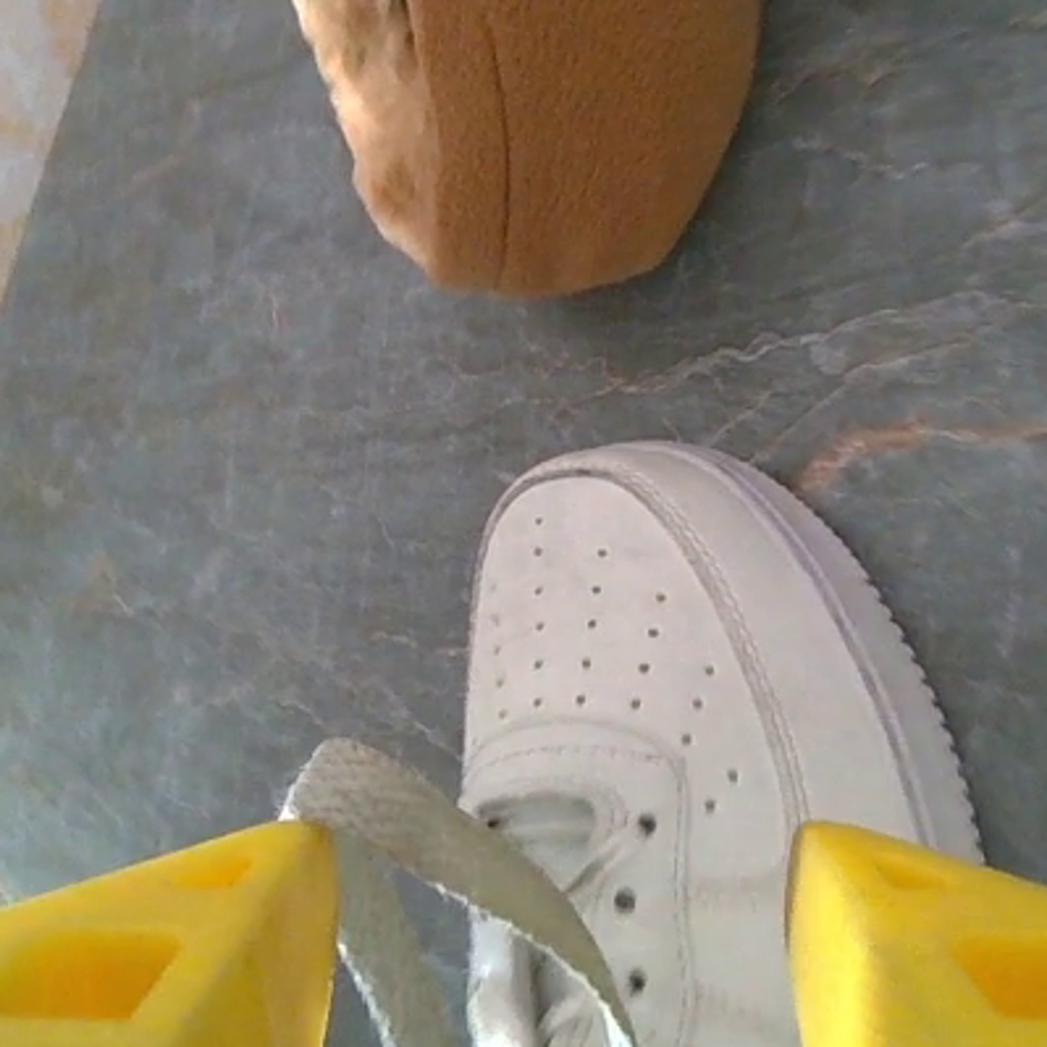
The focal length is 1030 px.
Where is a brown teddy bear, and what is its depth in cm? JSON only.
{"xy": [531, 32], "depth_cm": 20.8}
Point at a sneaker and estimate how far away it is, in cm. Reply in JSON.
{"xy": [699, 683], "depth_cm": 19.1}
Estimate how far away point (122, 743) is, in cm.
39.9
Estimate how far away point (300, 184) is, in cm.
38.0
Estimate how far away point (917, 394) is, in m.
0.230
